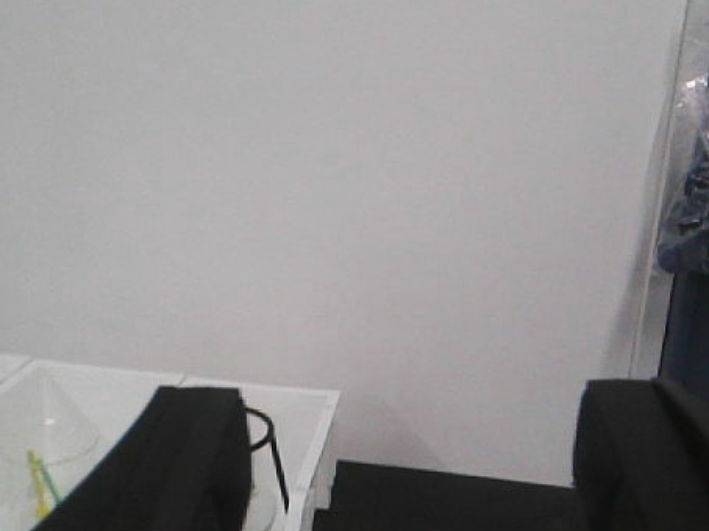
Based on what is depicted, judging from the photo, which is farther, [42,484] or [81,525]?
[42,484]

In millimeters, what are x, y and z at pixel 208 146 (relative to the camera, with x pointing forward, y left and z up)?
(780, 144, 118)

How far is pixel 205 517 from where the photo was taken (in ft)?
0.30

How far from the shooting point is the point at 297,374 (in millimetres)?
836

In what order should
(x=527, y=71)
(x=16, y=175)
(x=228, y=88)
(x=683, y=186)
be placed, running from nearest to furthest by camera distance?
(x=683, y=186) < (x=527, y=71) < (x=228, y=88) < (x=16, y=175)

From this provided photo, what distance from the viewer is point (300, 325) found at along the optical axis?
81.9 cm

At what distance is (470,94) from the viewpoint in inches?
28.58

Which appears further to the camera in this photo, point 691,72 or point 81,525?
point 691,72

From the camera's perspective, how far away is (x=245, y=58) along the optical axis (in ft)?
2.46

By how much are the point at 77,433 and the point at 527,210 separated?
494 mm

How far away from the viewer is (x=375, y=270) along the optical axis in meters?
0.79

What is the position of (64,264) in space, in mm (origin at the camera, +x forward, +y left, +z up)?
(842, 300, 1)

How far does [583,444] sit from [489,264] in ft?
2.19

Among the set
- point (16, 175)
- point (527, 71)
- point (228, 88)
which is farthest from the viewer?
point (16, 175)

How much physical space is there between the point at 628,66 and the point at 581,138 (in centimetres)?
7.7

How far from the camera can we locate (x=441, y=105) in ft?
2.40

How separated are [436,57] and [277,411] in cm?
37.6

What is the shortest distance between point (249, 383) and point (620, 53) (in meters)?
0.50

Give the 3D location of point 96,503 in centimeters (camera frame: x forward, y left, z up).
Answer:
(8.7, 2.7, -2.5)

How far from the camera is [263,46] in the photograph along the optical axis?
744 millimetres

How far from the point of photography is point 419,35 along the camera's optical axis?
2.357ft

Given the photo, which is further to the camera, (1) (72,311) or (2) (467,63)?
(1) (72,311)

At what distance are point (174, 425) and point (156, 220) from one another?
732mm
